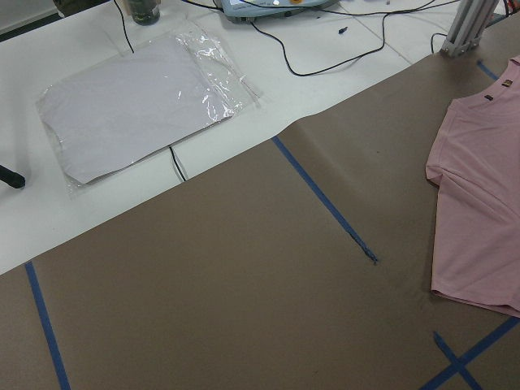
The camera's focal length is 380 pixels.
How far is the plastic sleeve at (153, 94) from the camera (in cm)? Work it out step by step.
Physical size ~ 41.0 cm
Endpoints: (56, 140), (230, 58)
Size in pixels = sqrt((230 - 56)**2 + (140 - 58)**2) = 192 px
Distance from the camera = focal length * physical size / size in pixels = 380 * 41.0 / 192 = 81.1 cm
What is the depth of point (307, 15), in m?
0.93
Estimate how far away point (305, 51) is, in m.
0.86
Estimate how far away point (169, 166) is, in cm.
71.5
